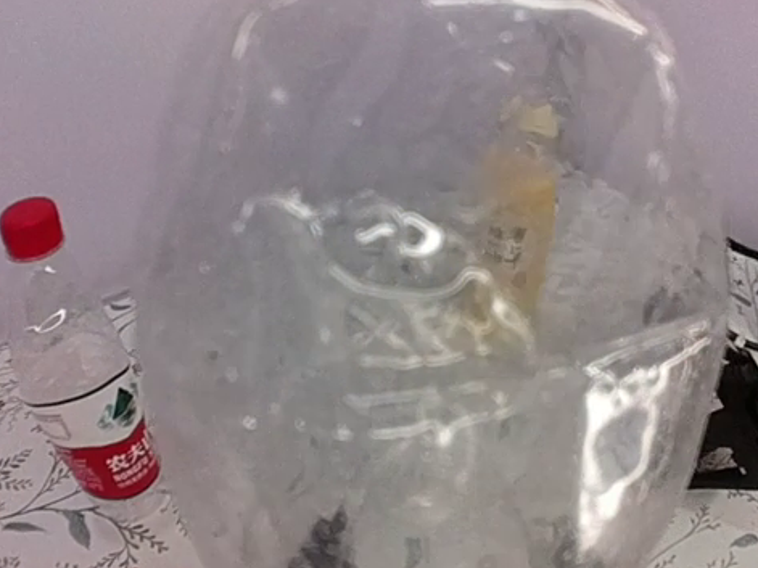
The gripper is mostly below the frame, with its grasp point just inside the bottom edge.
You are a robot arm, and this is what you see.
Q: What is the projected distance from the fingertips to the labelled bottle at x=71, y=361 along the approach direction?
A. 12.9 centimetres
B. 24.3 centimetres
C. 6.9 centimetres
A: A
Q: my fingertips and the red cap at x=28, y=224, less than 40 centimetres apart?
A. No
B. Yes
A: B
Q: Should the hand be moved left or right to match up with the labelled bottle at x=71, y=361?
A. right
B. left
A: B
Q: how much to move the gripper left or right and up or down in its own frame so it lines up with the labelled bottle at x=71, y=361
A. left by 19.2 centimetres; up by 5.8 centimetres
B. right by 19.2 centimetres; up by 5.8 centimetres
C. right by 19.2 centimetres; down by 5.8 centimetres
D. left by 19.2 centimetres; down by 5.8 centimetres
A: D
